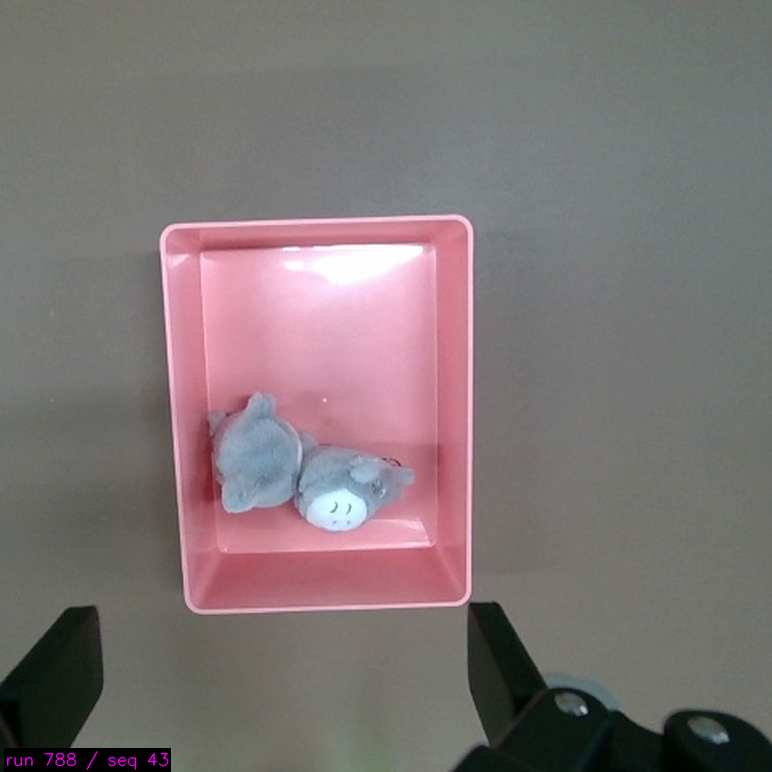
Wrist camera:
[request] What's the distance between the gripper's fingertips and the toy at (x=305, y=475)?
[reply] 38.5 centimeters.
